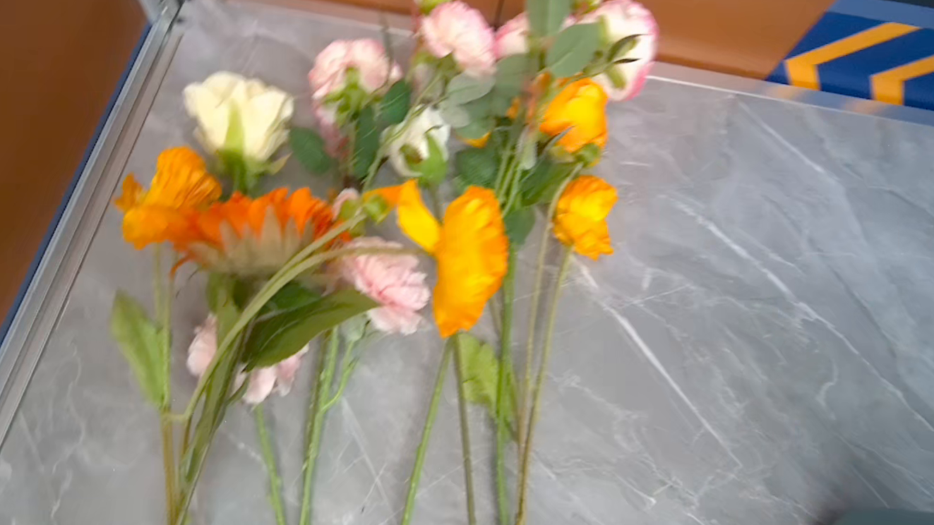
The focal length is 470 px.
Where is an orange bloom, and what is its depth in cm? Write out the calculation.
Pixel: (156, 211)
Edge pixels: (122, 230), (206, 172)
Apparent size = √((206 − 122)² + (230 − 172)²) = 102 px
Actual size ≈ 5.5 cm
Depth = focal length × actual size ÷ apparent size = 470 × 5.5 ÷ 102 = 25.3 cm
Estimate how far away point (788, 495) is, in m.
0.32
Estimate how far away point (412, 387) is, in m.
0.34
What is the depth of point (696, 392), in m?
0.35
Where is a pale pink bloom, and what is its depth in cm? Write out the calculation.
Pixel: (452, 28)
Edge pixels: (425, 16), (494, 53)
Apparent size = √((494 − 425)² + (53 − 16)²) = 78 px
Actual size ≈ 6.0 cm
Depth = focal length × actual size ÷ apparent size = 470 × 6.0 ÷ 78 = 36.2 cm
